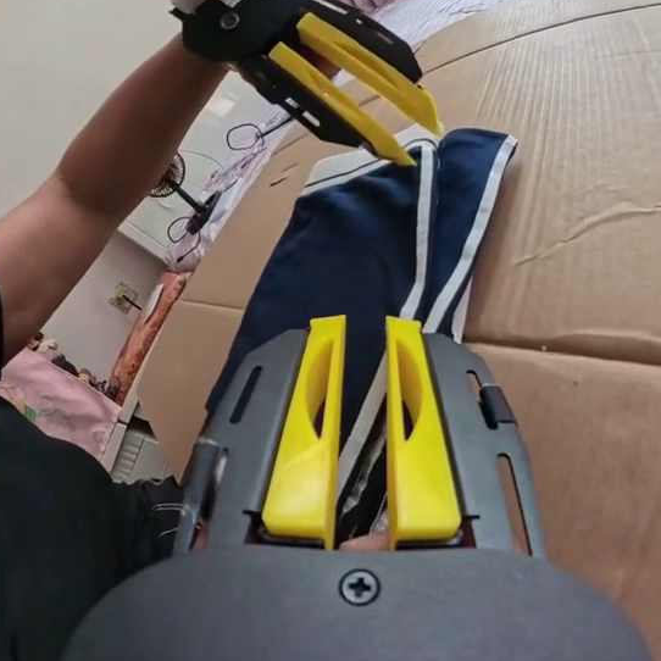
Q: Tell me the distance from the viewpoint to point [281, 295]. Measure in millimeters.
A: 506 millimeters.
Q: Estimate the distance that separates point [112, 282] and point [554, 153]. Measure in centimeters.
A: 223.4 centimeters.
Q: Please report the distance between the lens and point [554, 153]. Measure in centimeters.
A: 29.6 centimeters.
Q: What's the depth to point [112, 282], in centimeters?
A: 186.4 centimeters.
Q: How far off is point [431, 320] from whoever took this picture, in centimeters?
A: 27.4 centimeters.
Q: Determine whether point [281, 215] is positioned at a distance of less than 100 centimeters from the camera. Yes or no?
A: Yes.
